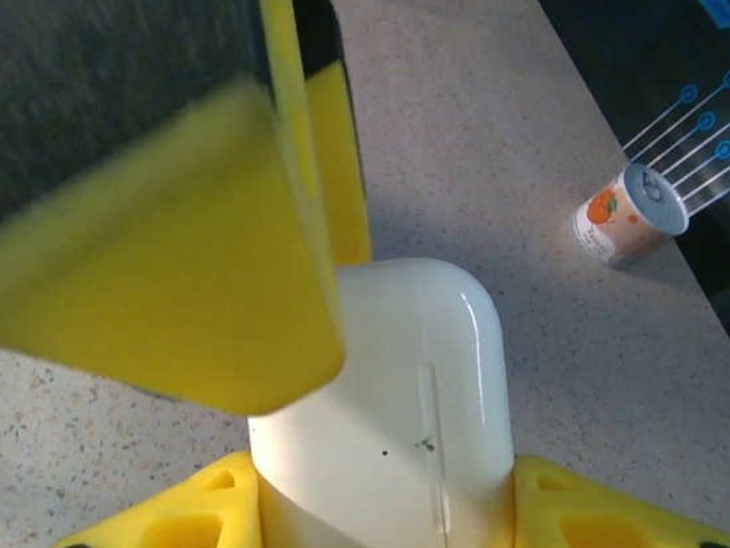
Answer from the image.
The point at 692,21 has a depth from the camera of 20.7 inches.
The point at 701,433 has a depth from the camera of 16.2 inches.
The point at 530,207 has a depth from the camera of 18.5 inches.
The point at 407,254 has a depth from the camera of 15.1 inches.
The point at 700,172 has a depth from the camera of 20.5 inches.
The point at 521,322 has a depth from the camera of 15.5 inches.
